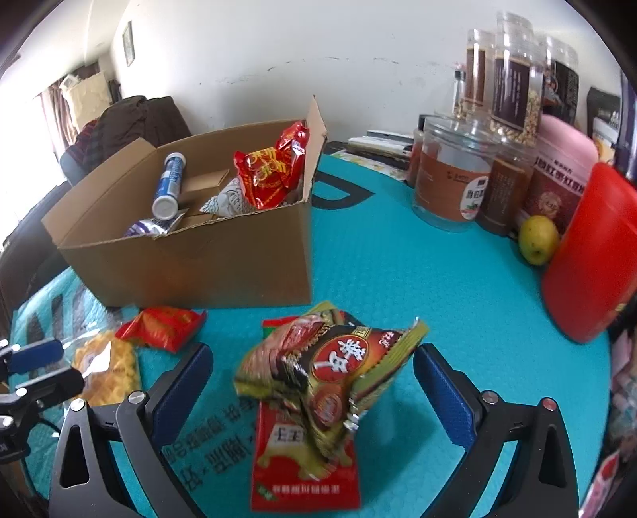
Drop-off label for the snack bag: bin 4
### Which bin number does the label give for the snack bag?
The label says the snack bag goes in bin 4.

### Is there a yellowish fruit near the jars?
Yes, a yellowish-green fruit sits beside the jars.

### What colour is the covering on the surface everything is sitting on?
The things are sitting on a bright turquoise-blue covering.

### is the point at 288,169 nearer to camera compared to the crumpled green-and-brown snack bag at 335,367
(yes/no)
No

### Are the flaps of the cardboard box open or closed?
The flaps of the cardboard box are open.

